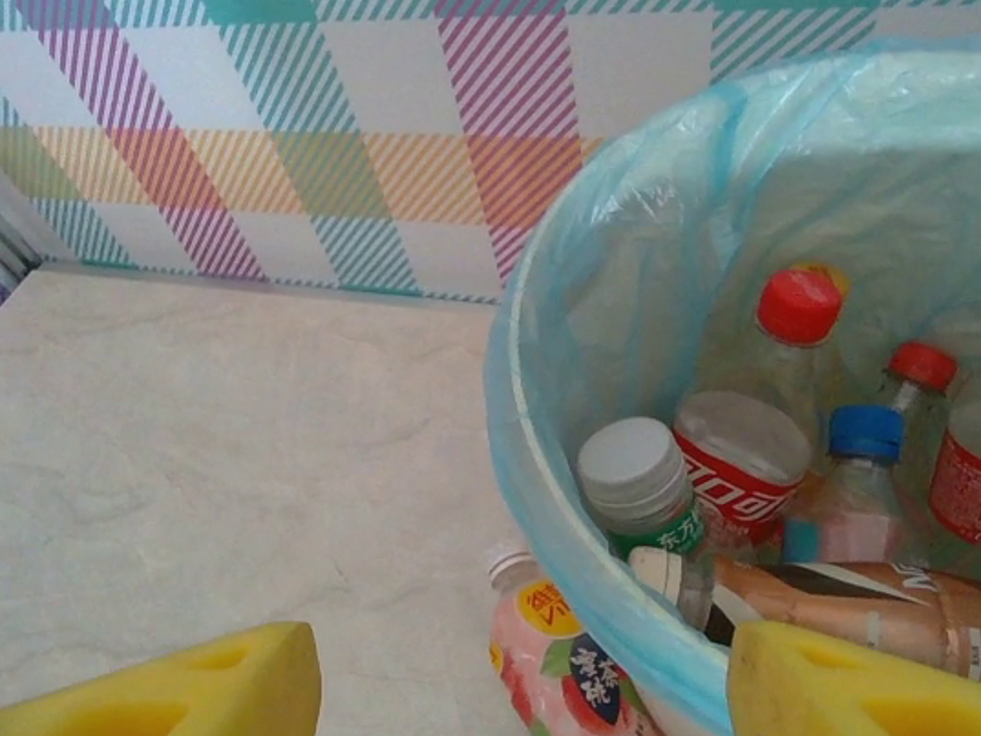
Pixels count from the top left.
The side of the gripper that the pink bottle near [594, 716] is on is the right.
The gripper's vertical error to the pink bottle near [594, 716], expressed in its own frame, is 10.0 inches down.
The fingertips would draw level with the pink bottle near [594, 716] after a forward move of 7.8 inches.
